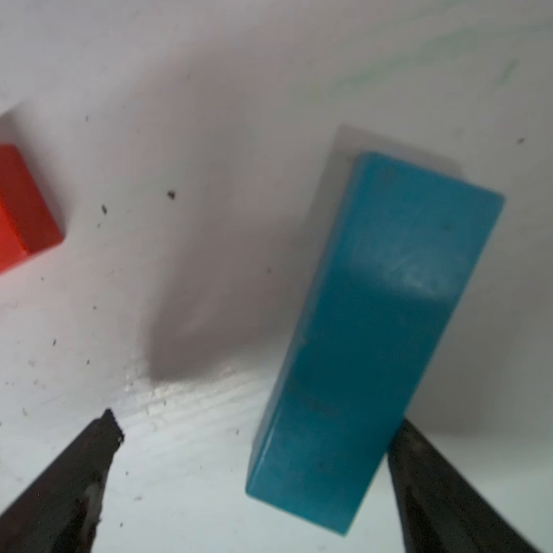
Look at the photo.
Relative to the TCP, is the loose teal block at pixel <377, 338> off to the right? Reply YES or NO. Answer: YES.
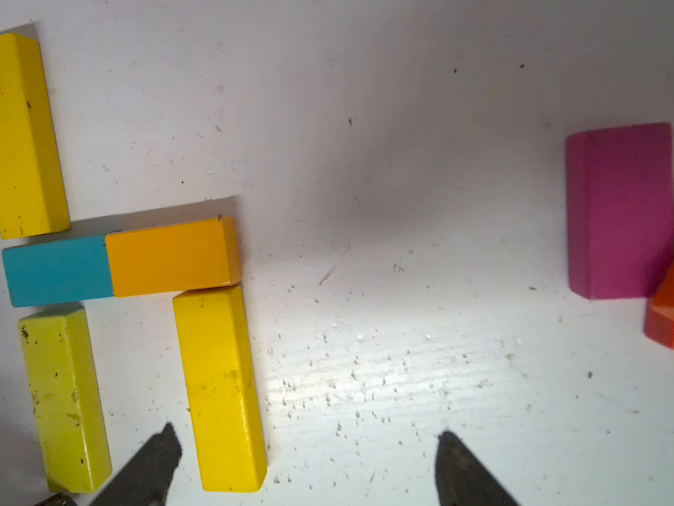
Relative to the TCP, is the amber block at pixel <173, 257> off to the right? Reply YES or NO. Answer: NO.
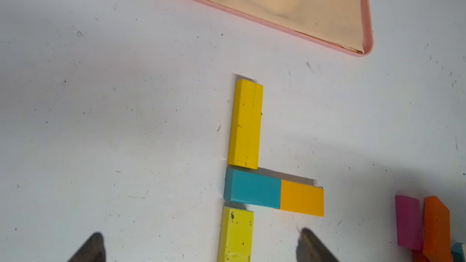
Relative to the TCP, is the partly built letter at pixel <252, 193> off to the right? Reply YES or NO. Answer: YES.
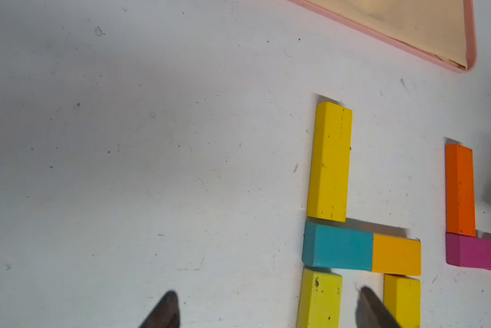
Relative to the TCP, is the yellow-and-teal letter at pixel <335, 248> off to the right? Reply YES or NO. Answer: YES.
